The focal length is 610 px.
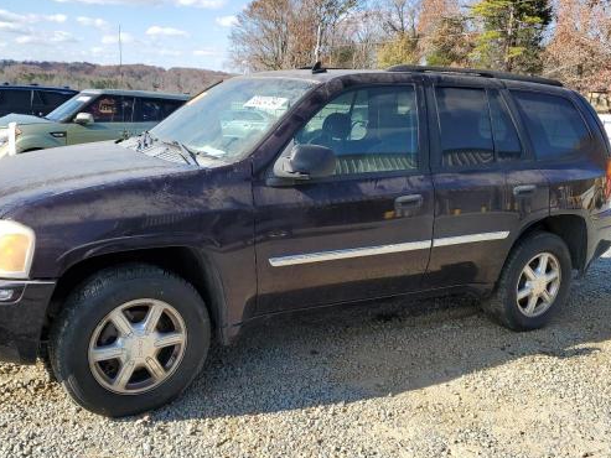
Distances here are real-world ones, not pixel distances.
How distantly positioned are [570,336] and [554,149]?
140 cm

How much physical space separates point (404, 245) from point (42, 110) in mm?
12780

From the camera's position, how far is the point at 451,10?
47.5 meters

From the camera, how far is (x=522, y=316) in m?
4.53

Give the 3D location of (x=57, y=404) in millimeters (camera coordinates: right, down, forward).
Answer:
(-1317, 932, 3174)

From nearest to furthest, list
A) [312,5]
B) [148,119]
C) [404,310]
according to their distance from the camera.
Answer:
1. [404,310]
2. [148,119]
3. [312,5]

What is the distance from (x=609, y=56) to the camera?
3043 centimetres

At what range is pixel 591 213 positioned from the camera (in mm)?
4768

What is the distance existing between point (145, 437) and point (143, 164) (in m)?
1.47

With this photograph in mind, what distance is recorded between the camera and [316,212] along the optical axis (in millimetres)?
3451

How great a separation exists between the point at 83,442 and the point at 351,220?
1.85 metres

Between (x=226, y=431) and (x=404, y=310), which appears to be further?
(x=404, y=310)

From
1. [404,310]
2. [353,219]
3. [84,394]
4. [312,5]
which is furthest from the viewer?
[312,5]

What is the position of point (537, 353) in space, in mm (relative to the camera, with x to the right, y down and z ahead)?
(1602, 863, 4268)

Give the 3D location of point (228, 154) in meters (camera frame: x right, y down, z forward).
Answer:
(-0.43, -0.42, 3.44)

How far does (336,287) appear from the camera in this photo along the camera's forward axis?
3.66 meters

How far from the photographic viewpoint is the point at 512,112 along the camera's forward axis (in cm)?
440

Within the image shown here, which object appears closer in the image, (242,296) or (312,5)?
(242,296)

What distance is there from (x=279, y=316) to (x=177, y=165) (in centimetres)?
104

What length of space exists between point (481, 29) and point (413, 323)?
4559 centimetres

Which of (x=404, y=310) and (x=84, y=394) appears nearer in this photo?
(x=84, y=394)

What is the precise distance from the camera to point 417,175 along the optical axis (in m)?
3.85

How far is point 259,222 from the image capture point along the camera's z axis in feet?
10.8
